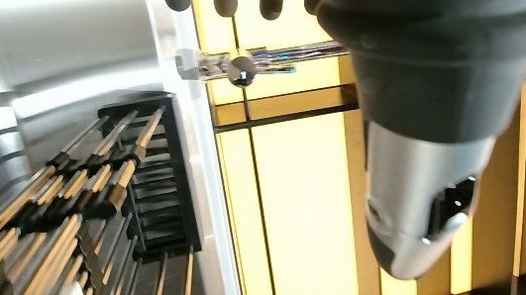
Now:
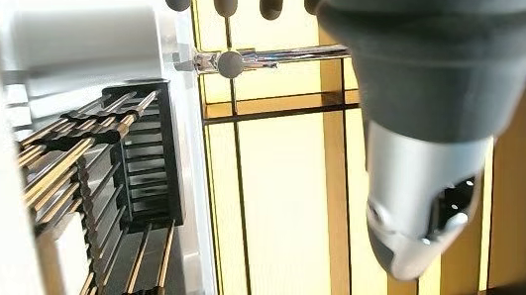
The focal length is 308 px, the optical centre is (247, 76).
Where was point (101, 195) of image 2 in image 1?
[107, 235]
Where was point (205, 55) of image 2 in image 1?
[211, 59]
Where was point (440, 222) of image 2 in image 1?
on the gripper
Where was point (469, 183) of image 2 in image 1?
on the gripper
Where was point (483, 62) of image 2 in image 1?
on the gripper
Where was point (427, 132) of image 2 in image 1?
on the gripper
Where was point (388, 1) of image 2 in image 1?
on the gripper
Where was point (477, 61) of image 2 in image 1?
on the gripper
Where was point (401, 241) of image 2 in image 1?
on the gripper
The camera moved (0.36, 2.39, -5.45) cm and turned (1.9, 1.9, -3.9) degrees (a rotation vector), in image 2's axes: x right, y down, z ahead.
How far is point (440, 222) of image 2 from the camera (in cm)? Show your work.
Match in image 1: it moves with the camera, so can't triangulate
Depth by eye: about 6.9 cm
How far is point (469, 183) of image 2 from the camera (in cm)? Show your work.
Match in image 1: it moves with the camera, so can't triangulate
Depth by eye: about 6.5 cm
